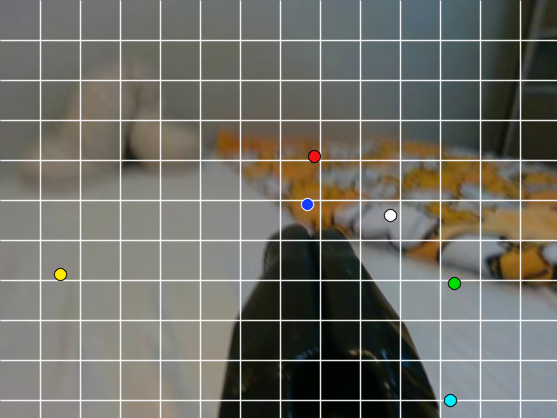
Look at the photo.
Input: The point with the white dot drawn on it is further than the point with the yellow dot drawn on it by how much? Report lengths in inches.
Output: 2.9
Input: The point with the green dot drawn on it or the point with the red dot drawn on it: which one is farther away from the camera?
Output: point with the red dot drawn on it
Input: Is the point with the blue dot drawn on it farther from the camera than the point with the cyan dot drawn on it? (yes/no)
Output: Yes
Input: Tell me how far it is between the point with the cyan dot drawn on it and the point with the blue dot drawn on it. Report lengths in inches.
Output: 16.8
